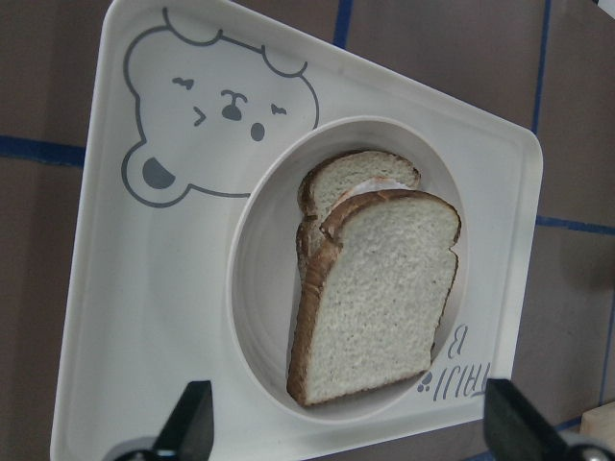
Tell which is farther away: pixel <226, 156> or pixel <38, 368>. pixel <226, 156>
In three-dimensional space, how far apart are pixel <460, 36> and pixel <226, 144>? 221 mm
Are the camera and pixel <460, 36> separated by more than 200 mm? yes
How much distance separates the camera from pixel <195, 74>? 235 mm
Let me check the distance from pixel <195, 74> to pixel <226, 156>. 45 mm
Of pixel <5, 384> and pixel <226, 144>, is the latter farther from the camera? yes
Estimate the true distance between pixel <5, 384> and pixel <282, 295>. 150 mm
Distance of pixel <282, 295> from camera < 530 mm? yes
